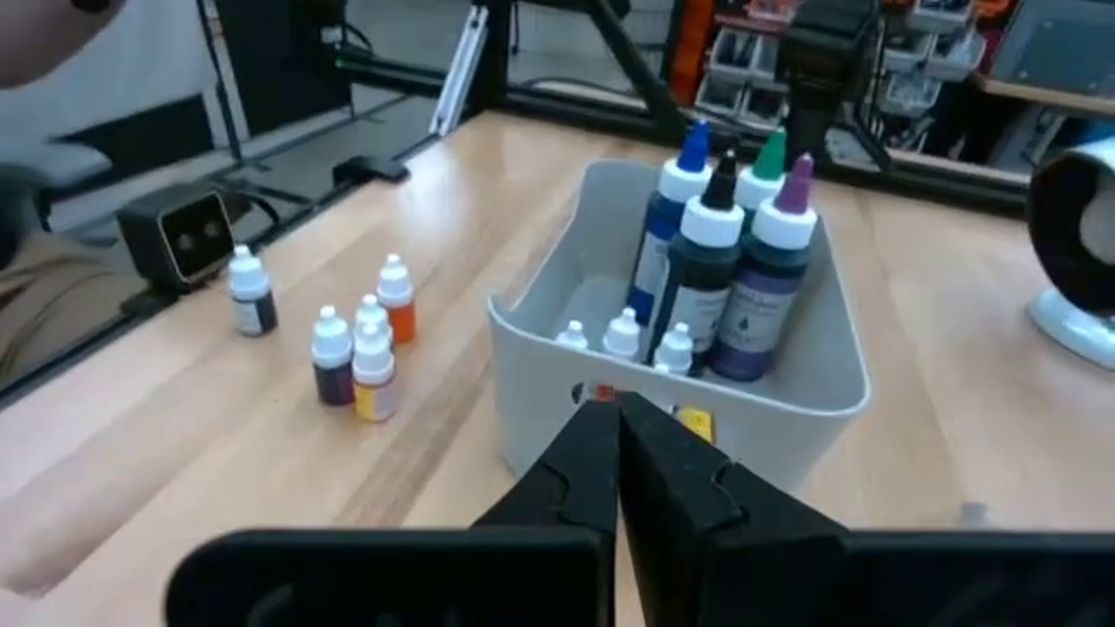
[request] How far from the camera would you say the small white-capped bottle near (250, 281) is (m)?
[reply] 0.283 m
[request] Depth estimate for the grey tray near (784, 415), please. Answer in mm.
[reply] 172 mm
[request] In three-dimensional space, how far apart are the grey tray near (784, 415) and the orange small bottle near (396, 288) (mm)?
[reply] 199 mm
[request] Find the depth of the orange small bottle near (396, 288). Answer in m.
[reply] 0.291 m
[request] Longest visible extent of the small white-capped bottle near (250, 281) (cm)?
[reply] 4.8 cm
